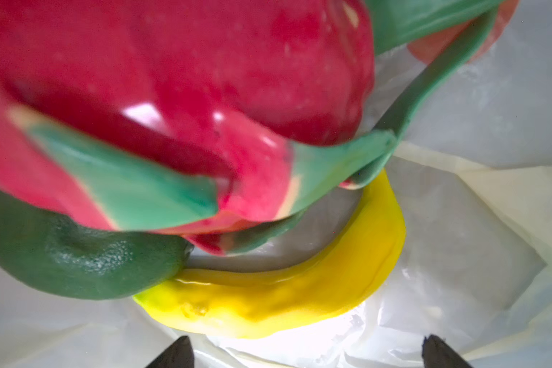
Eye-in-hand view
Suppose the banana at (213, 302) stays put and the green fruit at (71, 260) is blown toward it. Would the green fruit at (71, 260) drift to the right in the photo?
Yes.
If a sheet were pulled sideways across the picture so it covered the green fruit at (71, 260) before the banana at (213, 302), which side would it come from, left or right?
Left.
